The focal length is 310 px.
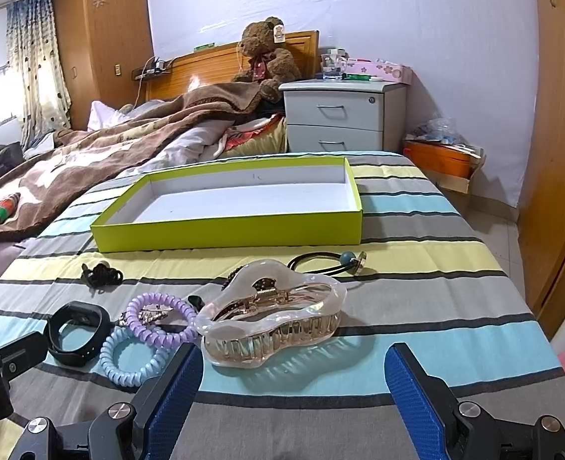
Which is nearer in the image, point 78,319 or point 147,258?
point 78,319

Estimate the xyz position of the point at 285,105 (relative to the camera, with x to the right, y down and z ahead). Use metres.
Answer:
(0.009, -0.488, 1.135)

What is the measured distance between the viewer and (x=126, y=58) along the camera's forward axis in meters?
1.872

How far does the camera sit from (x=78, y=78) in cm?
185.7

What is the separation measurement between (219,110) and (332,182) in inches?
31.66

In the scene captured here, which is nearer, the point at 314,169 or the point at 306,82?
the point at 314,169

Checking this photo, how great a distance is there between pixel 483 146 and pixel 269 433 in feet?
4.890

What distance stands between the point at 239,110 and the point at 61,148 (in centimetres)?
123.1

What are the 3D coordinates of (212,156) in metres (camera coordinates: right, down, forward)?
(-0.229, -0.247, 0.981)

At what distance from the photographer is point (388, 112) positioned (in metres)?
1.030

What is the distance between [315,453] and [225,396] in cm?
6.0

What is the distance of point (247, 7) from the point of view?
4.864 feet

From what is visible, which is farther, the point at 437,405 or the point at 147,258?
the point at 147,258

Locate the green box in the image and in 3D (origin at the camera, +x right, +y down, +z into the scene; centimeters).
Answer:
(229, 230), at (-4.7, 0.0, 26.8)

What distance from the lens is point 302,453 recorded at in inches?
4.68

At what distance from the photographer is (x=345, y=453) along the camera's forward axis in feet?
0.380

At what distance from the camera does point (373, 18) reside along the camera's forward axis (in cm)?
118.1

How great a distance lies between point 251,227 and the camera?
0.264 m
